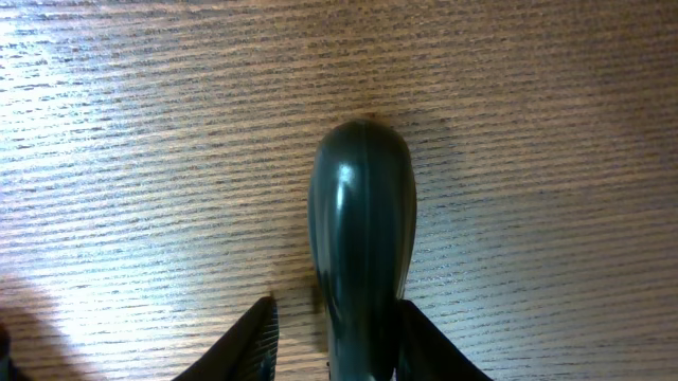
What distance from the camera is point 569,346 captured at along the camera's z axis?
0.351ft

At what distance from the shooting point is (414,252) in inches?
3.66

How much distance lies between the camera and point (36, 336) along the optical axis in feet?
0.33

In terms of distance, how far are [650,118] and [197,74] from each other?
4.19 inches

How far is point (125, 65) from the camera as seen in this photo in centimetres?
7.4

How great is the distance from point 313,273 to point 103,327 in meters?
0.06

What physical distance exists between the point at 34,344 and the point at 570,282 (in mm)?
157

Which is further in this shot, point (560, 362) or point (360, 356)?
point (560, 362)

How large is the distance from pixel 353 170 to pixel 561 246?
67 mm

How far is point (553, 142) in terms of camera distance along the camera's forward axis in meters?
0.08

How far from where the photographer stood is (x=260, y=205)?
0.284ft

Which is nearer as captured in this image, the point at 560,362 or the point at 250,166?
the point at 250,166

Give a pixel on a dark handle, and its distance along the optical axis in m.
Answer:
[360,213], 0.070 m

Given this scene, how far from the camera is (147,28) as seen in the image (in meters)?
0.07

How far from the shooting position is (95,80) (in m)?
0.07

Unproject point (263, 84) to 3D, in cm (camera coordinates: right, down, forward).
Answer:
(-1.6, -2.3, 7.6)

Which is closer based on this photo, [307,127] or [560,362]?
[307,127]

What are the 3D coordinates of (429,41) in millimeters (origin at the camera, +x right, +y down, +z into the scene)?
(20, -32, 74)
